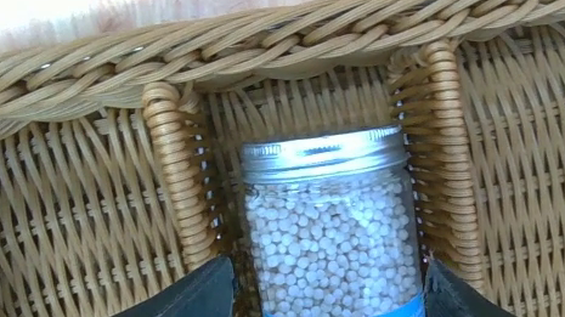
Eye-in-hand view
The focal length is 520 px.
The grey lid at (359, 151) — real length (cm)? No need to be exact.
The longest side of the grey lid at (359, 151) is approximately 5 centimeters.
which of the wicker basket at (37, 168) and the jar at (329, 196) does the camera see from farther away
Of the wicker basket at (37, 168) and the jar at (329, 196), the one farther from the camera is the wicker basket.
Find the depth of the grey lid at (359, 151). Use cm. No need to be exact.
The depth at the grey lid at (359, 151) is 16 centimeters.
